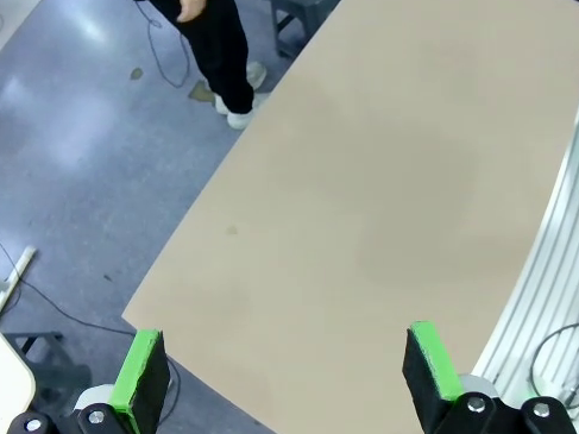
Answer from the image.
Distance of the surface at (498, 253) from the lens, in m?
0.696
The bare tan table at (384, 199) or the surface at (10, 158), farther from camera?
surface at (10, 158)
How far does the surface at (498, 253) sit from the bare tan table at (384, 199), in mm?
229
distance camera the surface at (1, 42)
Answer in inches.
106.8
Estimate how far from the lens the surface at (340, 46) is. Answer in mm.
901
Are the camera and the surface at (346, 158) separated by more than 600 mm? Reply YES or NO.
YES
